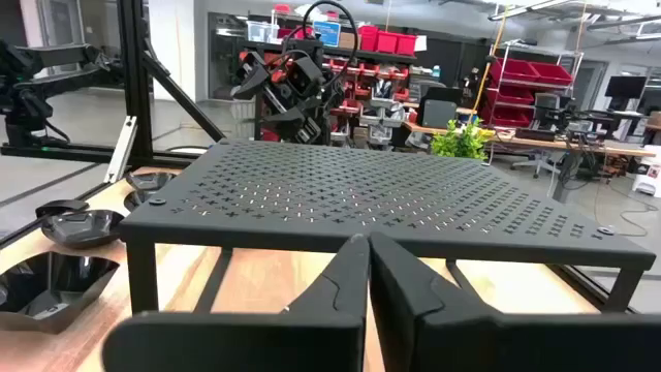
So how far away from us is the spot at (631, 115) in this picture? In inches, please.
141.8in.
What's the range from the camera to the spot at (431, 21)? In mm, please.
4326mm.
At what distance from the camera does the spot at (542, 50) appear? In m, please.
4.190m.
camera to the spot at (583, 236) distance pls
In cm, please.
22.7cm.
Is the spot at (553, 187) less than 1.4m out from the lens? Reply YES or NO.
NO.
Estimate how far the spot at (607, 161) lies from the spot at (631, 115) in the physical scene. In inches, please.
40.6in.
